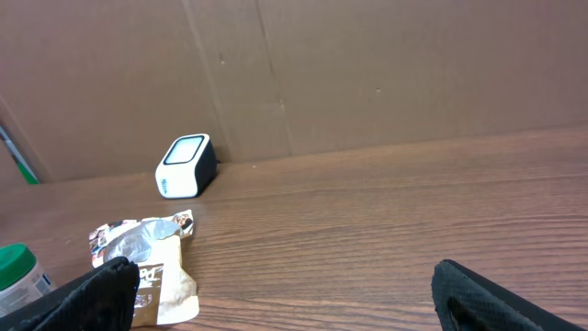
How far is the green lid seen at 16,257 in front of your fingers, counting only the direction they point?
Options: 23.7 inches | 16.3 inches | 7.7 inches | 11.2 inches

7.7 inches

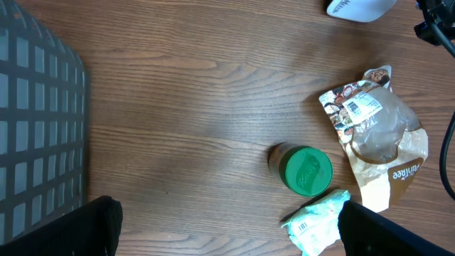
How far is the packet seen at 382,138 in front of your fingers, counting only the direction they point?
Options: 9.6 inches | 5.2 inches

9.6 inches

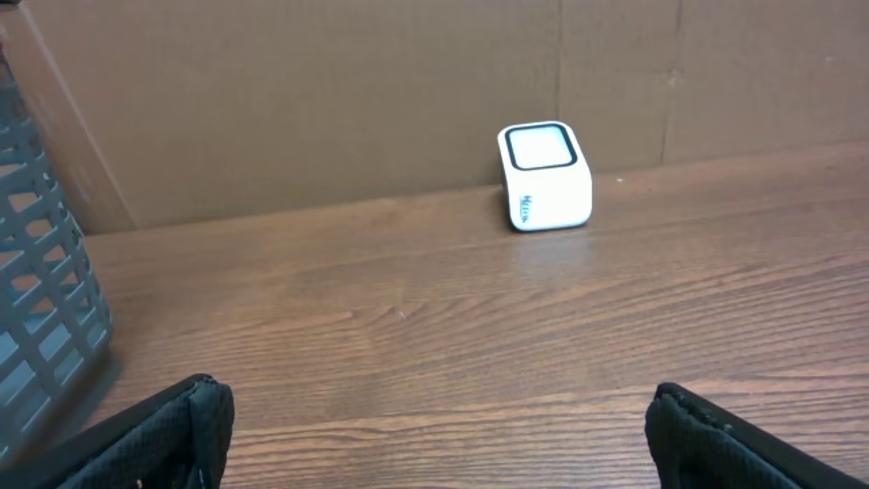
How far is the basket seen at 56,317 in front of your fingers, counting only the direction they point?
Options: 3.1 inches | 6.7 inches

6.7 inches

